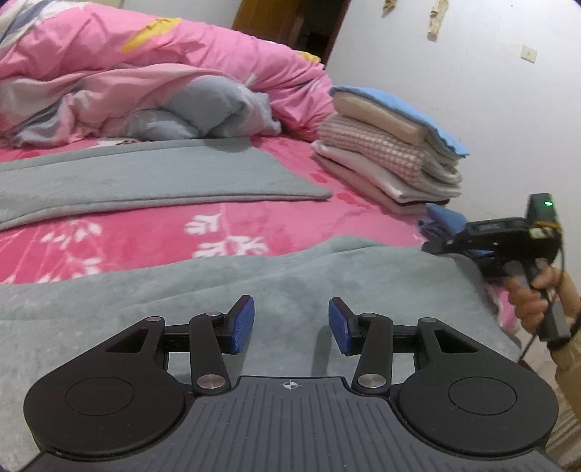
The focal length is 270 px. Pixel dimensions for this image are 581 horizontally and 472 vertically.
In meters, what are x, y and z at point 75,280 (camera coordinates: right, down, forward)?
(-0.140, 0.028, 0.133)

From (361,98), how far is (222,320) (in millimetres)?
526

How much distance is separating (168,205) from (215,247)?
8.4cm

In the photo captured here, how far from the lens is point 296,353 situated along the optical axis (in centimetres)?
14.6

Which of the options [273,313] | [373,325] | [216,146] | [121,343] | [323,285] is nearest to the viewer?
[121,343]

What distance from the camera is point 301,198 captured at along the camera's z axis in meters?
0.409

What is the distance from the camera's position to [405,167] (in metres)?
0.434

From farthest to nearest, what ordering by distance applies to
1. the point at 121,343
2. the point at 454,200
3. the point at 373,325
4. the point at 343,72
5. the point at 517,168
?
the point at 343,72, the point at 454,200, the point at 517,168, the point at 373,325, the point at 121,343

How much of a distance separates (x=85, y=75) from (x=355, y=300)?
1.820 feet

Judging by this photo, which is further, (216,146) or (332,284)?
(216,146)

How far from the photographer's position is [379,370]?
0.067m

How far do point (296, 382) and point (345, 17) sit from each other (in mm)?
2416

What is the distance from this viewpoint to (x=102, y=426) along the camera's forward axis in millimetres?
38

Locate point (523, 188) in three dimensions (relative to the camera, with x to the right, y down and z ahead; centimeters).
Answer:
(110.2, -23.7, 93.1)

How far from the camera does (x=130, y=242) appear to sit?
0.207 meters

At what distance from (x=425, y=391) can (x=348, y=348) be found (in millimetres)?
46

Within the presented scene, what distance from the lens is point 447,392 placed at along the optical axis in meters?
0.052

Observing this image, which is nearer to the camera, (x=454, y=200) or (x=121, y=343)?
(x=121, y=343)

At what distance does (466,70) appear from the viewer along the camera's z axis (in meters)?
1.030

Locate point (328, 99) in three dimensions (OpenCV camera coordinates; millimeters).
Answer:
(109, -417, 741)

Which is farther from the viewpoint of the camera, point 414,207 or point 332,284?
point 414,207

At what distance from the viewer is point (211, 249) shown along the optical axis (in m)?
0.239

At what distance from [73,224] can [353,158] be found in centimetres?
50.5
